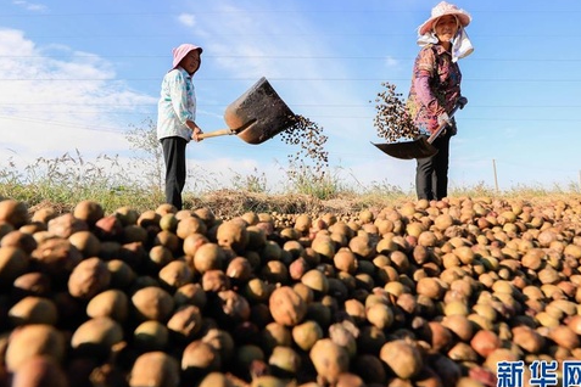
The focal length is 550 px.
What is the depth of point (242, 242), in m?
2.184
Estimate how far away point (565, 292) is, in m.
2.476
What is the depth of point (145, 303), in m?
1.856
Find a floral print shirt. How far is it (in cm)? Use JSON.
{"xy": [433, 87], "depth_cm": 412.0}
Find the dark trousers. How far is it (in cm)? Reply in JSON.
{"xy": [174, 168], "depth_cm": 431.3}
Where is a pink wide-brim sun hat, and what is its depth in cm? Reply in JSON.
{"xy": [442, 12], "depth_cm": 411.7}
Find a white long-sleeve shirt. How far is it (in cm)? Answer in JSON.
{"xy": [176, 105], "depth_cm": 423.5}
